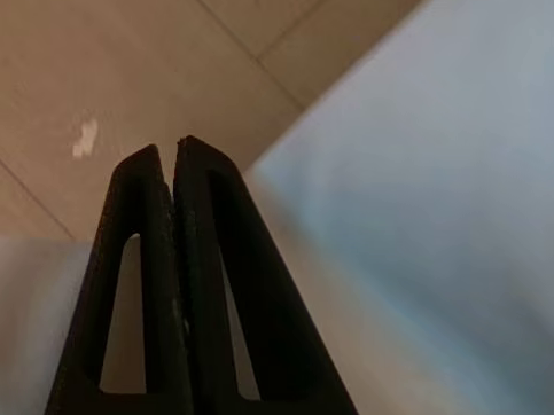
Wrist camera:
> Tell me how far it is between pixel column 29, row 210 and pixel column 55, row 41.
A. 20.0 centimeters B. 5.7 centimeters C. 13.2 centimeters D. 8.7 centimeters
C
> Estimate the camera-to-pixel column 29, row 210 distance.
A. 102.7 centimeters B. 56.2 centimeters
B
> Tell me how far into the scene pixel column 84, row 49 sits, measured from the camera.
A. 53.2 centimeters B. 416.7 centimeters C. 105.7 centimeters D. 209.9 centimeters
A
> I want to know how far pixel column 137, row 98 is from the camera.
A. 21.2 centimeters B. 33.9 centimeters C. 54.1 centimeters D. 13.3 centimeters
C
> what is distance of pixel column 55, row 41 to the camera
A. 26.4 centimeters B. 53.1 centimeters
B
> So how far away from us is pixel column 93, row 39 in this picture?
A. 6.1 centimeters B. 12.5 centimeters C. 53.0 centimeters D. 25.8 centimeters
C
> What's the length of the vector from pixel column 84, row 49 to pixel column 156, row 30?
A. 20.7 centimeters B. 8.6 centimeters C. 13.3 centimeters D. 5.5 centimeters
D
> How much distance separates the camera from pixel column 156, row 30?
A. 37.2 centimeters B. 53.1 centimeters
B
